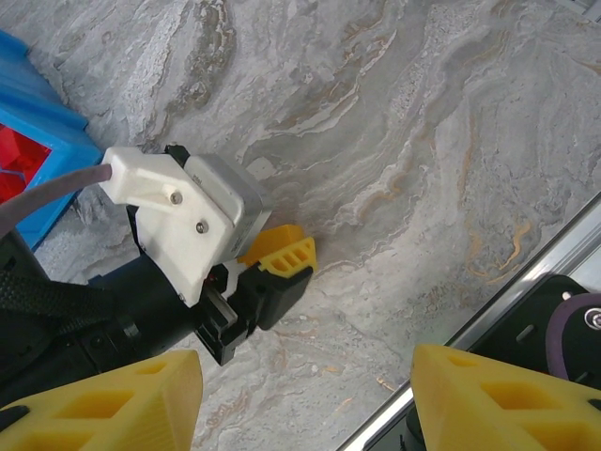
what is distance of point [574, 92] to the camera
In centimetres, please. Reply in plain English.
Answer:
Looking through the camera, point [574, 92] is about 24.1 centimetres away.
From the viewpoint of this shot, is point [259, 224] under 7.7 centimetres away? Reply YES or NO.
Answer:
NO
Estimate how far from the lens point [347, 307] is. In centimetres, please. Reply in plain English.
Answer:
Measured from the camera, point [347, 307] is 28.6 centimetres away.
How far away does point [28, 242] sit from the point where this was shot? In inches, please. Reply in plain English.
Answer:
From the lens, point [28, 242] is about 14.3 inches away.
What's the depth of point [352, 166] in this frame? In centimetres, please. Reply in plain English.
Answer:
Point [352, 166] is at a depth of 29.0 centimetres.
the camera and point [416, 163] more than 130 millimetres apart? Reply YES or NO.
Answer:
YES
